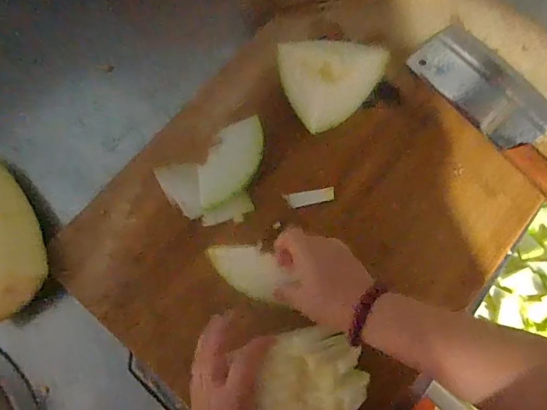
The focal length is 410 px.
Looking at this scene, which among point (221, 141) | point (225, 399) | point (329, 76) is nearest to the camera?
point (225, 399)

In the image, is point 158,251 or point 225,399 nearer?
point 225,399

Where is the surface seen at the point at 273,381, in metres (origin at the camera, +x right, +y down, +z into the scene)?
(0.000, 0.167, 0.389)

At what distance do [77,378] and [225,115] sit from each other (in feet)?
1.199

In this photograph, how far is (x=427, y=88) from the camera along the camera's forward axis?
0.540 metres

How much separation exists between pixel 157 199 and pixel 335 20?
0.344 m

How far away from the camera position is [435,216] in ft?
1.603

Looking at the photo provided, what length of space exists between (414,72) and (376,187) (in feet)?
0.579

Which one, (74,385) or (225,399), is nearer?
(225,399)

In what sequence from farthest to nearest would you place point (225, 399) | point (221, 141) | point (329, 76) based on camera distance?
point (221, 141), point (329, 76), point (225, 399)

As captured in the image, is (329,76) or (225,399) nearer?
(225,399)

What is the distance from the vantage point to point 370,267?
47.7 cm

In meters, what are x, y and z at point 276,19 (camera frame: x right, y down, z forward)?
(0.004, -0.249, 0.554)

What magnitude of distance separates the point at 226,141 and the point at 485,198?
1.076ft

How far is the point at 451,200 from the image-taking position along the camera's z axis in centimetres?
49.1

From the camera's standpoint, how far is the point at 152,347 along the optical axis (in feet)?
1.586

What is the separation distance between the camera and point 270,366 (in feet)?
1.288

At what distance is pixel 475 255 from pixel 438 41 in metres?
0.294

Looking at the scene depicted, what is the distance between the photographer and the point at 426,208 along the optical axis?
49.2 cm

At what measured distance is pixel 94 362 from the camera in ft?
1.660

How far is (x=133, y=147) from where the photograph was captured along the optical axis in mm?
568

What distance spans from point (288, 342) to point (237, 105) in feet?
1.008

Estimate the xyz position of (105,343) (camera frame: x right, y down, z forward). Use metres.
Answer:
(-0.202, 0.168, 0.509)
